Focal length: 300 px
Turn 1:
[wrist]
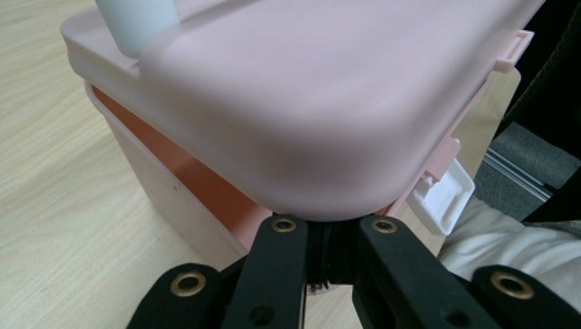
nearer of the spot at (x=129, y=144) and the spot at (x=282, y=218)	The spot at (x=282, y=218).
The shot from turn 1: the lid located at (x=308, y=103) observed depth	0.069 m.
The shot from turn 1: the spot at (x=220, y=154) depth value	0.084 m.
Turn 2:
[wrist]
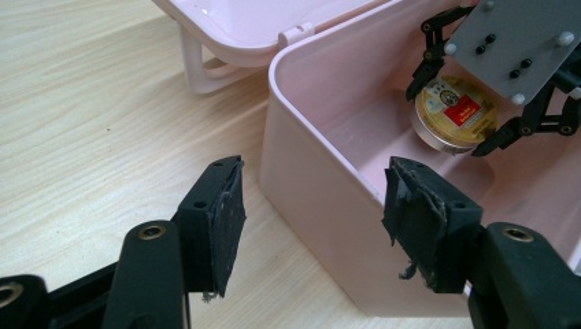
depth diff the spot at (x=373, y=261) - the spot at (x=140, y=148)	-0.093 m.
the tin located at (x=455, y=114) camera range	0.250 m.
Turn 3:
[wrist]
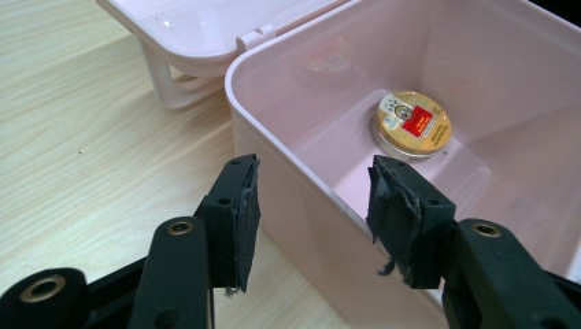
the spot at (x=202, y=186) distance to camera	0.242 m.
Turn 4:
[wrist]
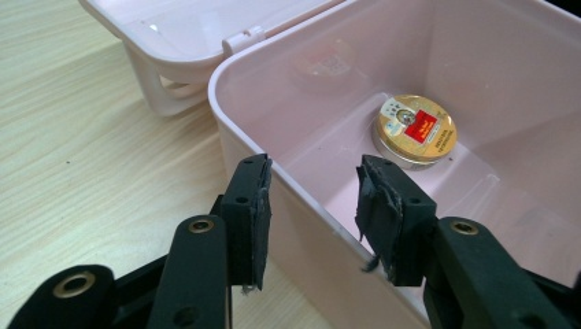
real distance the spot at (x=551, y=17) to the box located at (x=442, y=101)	0.096 m.
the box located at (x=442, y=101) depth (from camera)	0.274 m.
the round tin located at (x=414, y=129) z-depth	0.255 m.
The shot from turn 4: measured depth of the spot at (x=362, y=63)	0.239 m.
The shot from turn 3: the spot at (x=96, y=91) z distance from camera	0.277 m.
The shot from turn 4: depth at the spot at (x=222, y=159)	0.251 m.
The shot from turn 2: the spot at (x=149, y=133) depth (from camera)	0.259 m.
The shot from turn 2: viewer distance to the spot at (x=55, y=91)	0.264 m.
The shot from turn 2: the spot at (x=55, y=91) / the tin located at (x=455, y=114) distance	0.352 m.
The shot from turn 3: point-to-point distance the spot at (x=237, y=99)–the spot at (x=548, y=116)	0.236 m.
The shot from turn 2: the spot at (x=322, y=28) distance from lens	0.177 m.
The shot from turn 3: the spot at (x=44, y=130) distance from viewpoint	0.249 m.
